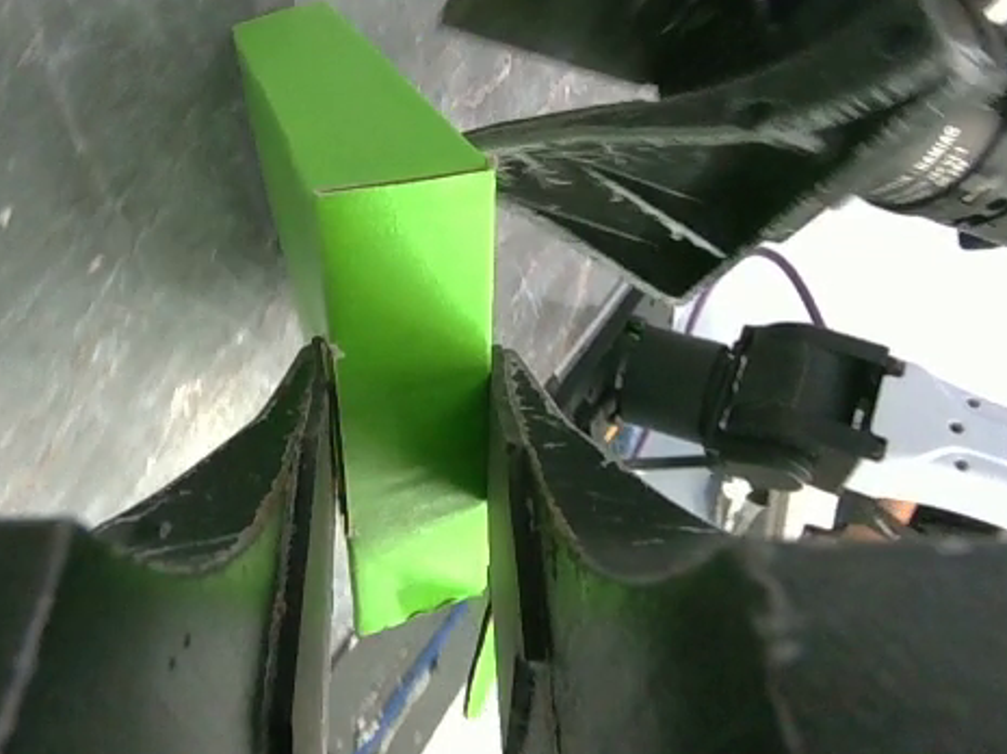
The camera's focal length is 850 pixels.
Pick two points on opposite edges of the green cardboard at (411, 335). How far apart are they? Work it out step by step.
Real size ≈ 12.3 cm
Endpoints: (346, 21), (465, 596)
Size in the image = sqrt((465 - 346)^2 + (596 - 21)^2) = 587 px
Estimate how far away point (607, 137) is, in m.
0.203
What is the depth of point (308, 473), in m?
0.093
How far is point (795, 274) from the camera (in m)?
0.758
